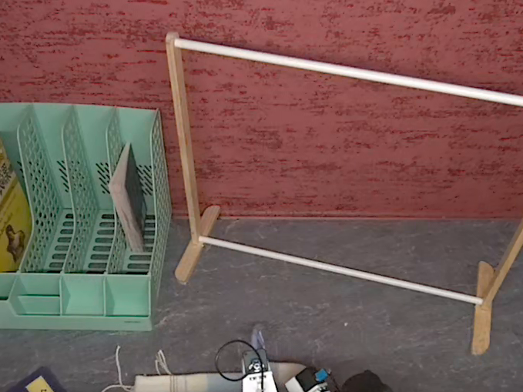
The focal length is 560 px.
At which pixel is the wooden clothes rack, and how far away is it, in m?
(202, 219), 1.225 m
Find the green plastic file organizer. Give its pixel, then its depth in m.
(82, 277), 1.013 m
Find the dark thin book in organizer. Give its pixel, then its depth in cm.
(125, 189), 103.2 cm
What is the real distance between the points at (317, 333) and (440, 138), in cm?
46.0
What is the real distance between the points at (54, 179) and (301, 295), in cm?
57.5
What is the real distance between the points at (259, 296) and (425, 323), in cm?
32.6
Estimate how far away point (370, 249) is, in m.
1.188
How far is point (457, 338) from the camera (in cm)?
104.7
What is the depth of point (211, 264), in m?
1.163
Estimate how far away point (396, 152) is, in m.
1.135
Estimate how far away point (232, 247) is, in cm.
116.5
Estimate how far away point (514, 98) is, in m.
0.764
